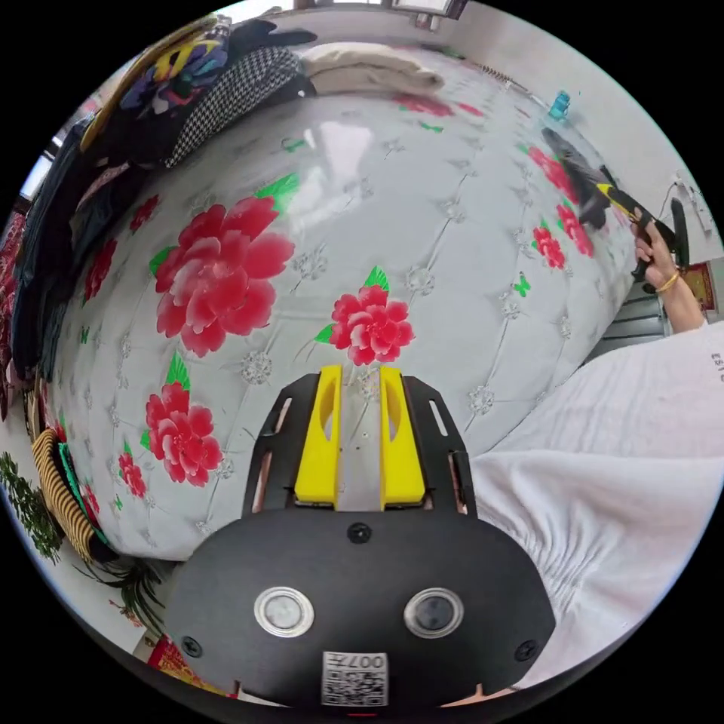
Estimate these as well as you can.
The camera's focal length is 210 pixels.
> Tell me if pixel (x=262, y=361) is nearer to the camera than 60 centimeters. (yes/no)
yes
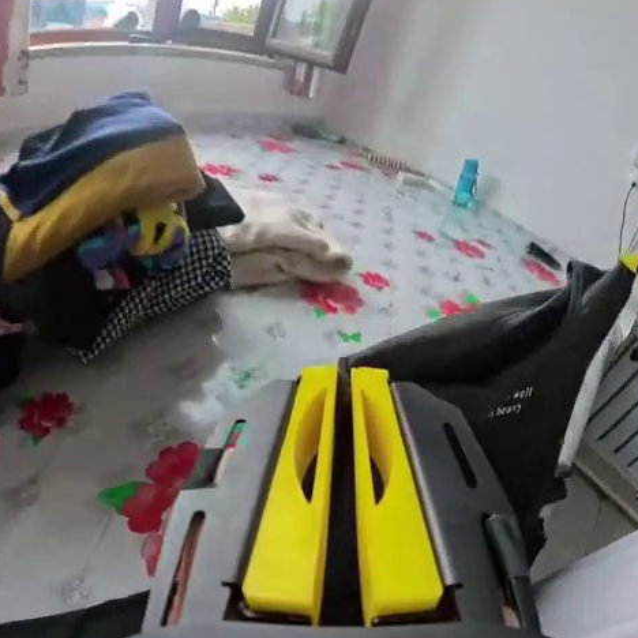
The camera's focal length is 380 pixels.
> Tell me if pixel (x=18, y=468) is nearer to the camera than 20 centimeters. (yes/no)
no
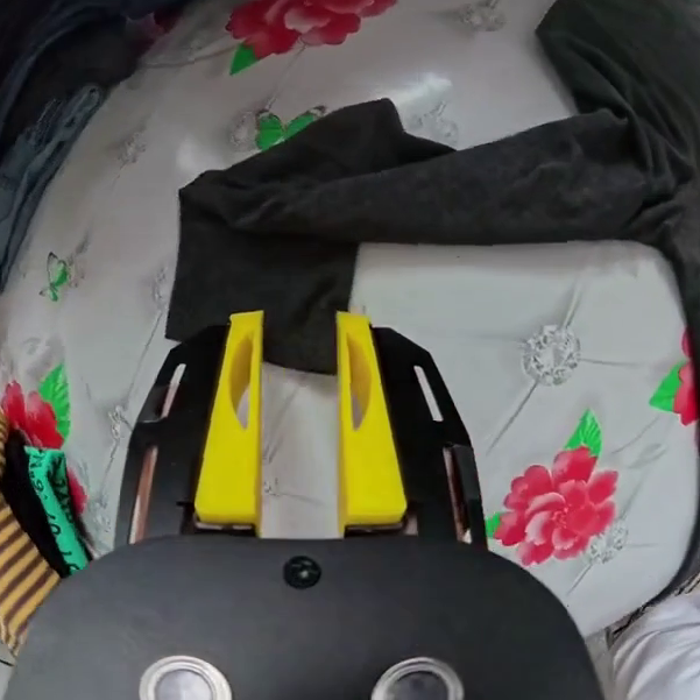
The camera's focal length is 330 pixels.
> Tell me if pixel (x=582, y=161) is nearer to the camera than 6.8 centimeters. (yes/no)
no
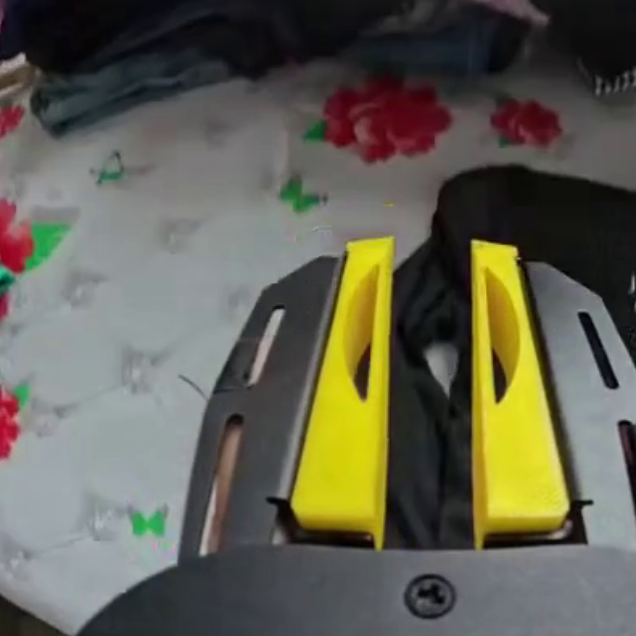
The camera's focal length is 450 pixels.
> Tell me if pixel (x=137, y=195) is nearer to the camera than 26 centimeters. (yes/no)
no
